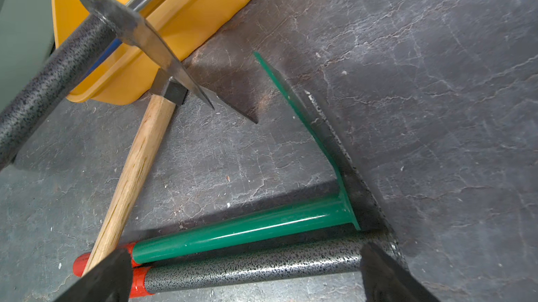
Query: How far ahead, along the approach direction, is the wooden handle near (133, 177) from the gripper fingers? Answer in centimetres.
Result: 14.5 cm
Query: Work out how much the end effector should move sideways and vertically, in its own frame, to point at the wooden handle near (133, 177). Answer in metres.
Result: 0.123 m to the left; 0.067 m down
